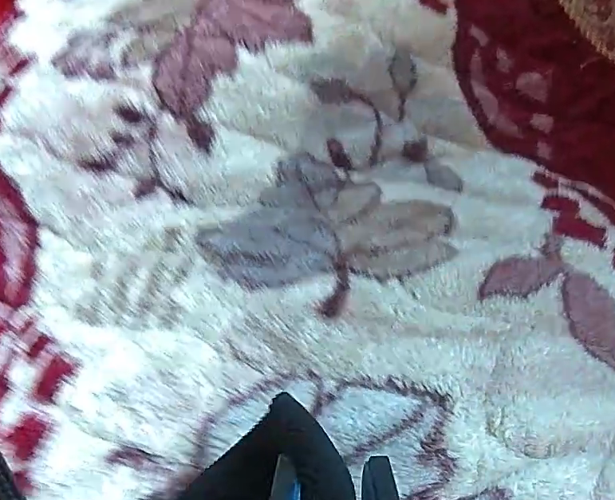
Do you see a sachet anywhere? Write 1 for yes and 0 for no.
0

Which sits closer to the camera, point (x=313, y=379) or the blanket at (x=319, y=227), in this frame?
Of point (x=313, y=379) and the blanket at (x=319, y=227), nearest the camera position is point (x=313, y=379).

